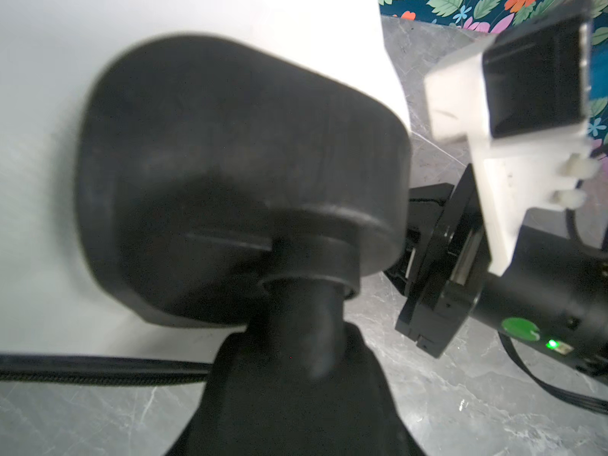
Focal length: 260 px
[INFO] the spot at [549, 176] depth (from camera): 105 millimeters
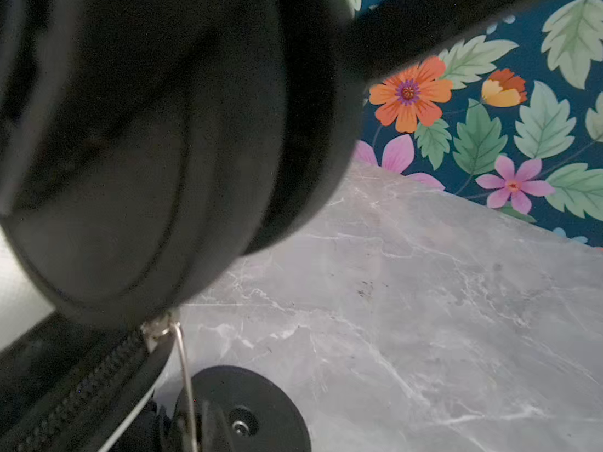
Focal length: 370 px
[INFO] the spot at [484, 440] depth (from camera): 228 millimeters
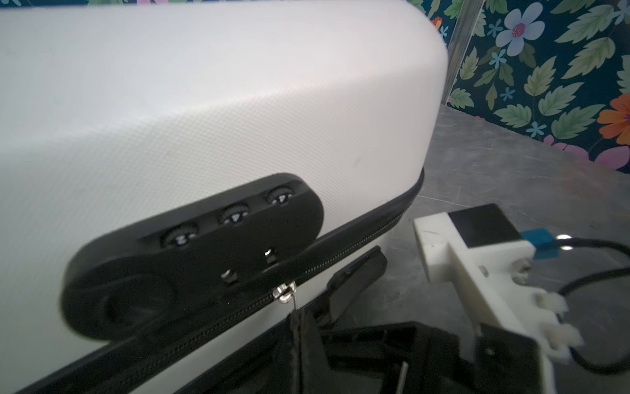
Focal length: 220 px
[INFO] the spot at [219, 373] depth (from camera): 124 millimeters
